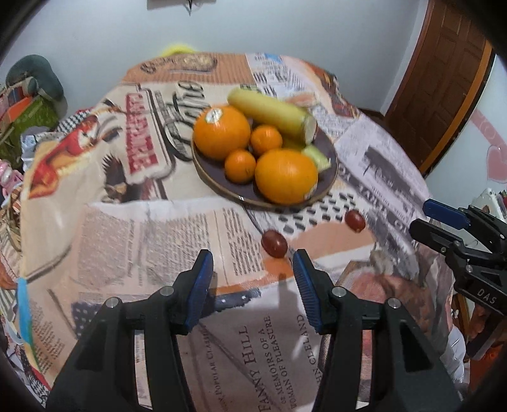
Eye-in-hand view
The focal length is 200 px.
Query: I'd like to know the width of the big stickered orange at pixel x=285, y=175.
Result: That'd be about 5.9 cm.
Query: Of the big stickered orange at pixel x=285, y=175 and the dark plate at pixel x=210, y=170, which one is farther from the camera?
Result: The farther one is the dark plate.
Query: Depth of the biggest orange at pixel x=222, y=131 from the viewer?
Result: Somewhere near 18.4 cm.
